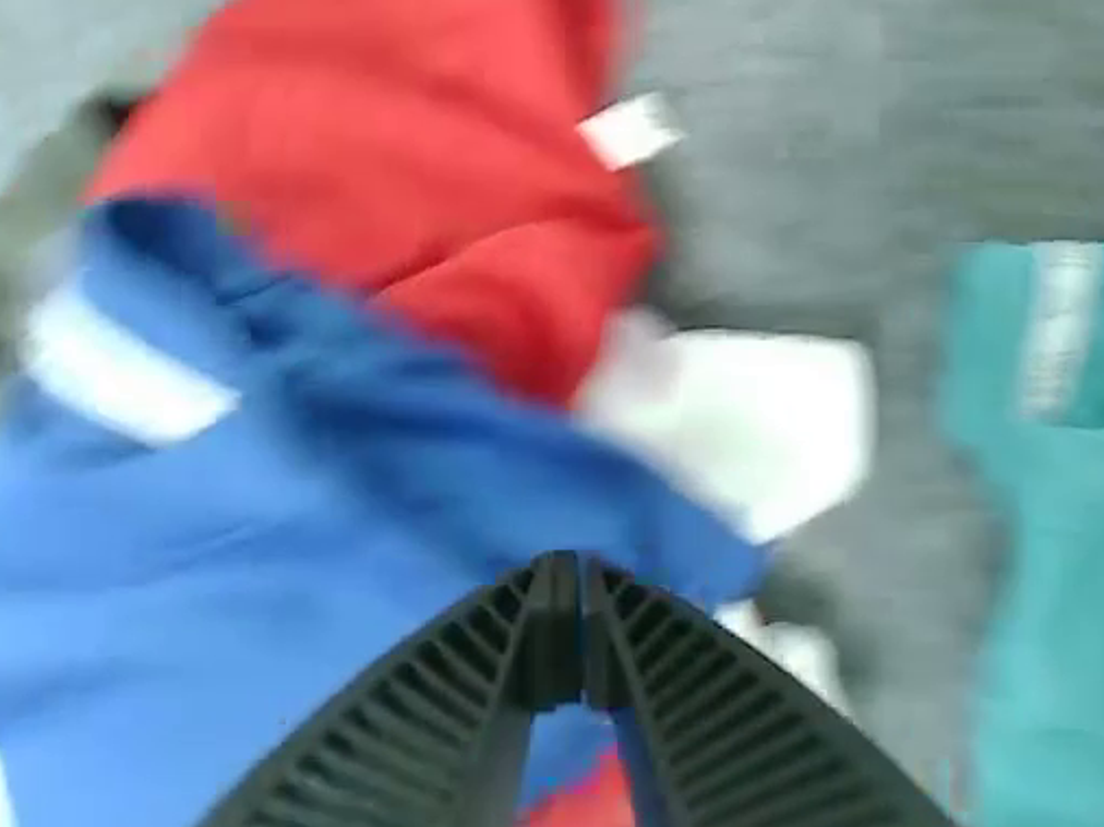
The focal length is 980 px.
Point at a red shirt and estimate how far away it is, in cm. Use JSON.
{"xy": [417, 103], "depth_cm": 24.0}
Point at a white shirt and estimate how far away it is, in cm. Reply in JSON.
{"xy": [742, 398], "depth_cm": 22.9}
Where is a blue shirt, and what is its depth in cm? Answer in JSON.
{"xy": [219, 542], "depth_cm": 17.6}
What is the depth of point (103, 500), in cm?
17.7
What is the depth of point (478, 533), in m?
0.176
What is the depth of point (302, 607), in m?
0.175
